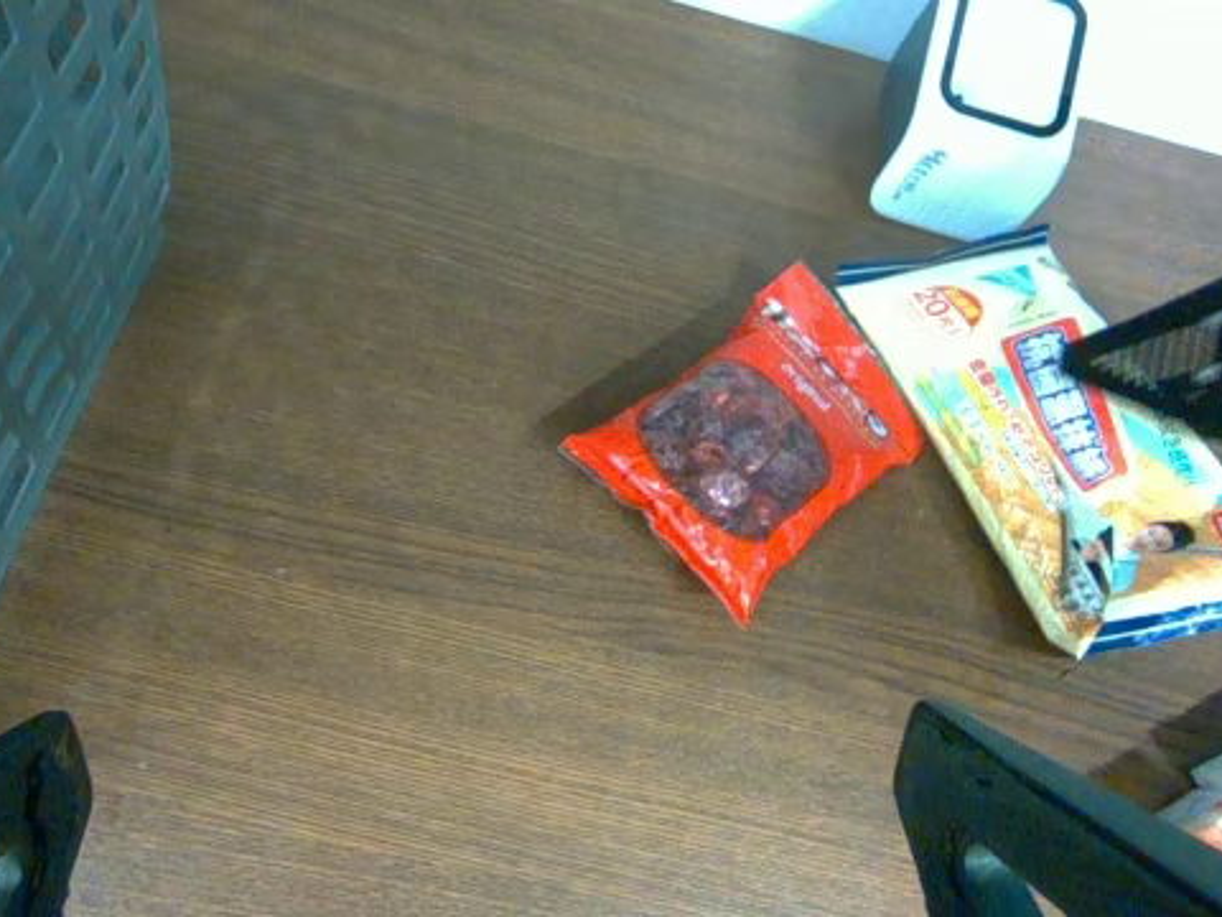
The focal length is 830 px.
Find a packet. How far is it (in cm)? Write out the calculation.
Location: (1111, 508)
Opposite edges: (957, 251), (1187, 632)
Size in the image = √((1187 − 957)² + (632 − 251)²) = 445 px
Physical size ≈ 22.3 cm
Distance = focal length × physical size / size in the image = 830 × 22.3 / 445 = 41.6 cm
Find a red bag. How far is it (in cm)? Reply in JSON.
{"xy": [759, 441], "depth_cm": 38.4}
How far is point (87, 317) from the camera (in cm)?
32.8
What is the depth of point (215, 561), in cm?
35.8
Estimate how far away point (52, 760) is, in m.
0.09
